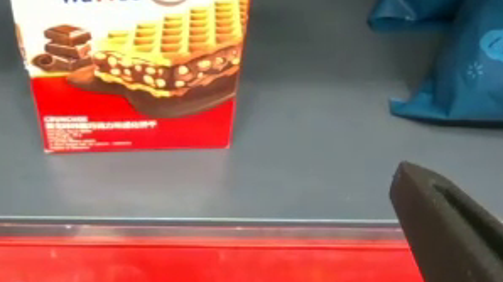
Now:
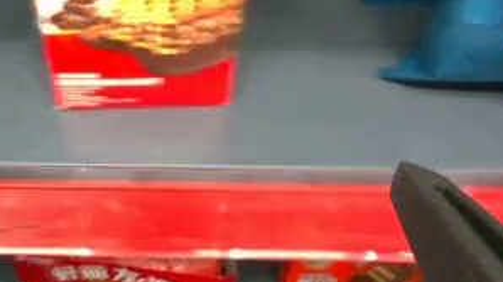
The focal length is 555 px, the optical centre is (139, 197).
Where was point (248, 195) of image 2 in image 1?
[252, 251]
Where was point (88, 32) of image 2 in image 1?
[77, 75]
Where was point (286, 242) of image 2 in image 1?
out of view
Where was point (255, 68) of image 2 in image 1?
[258, 103]
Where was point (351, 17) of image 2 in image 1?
[359, 45]
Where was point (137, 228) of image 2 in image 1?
out of view
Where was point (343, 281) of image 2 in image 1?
out of view
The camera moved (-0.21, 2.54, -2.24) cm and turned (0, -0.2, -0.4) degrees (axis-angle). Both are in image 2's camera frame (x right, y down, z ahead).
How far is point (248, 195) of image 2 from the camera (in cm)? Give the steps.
In image 1: (252, 251)
Lens distortion: small
With the camera's turn undone = (252, 251) rotated by (0, 0.2, 0.4) degrees = (254, 252)
Parallax in y = 252 - 195 = 57 px
Pixels from centre = 252 - 197 = 55 px
Depth = (focal length × move down - pixels from centre × move ahead) / parallax = (555 × 2.54 - 55 × (-2.24)) / 57 = (1409.7 - (-123.2)) / 57 = 1532.9 / 57 = 26.9 cm
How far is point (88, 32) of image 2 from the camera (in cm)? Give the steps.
In image 1: (77, 75)
Lens distortion: small
With the camera's turn undone = (77, 75) rotated by (0, 0.2, 0.4) degrees = (80, 75)
Parallax in y = 75 - 32 = 43 px
Pixels from centre = 75 - 197 = -122 px
Depth = (focal length × move down - pixels from centre × move ahead) / parallax = (555 × 2.54 - (-122) × (-2.24)) / 43 = (1409.7 - 273.28) / 43 = 1136.42 / 43 = 26.4 cm
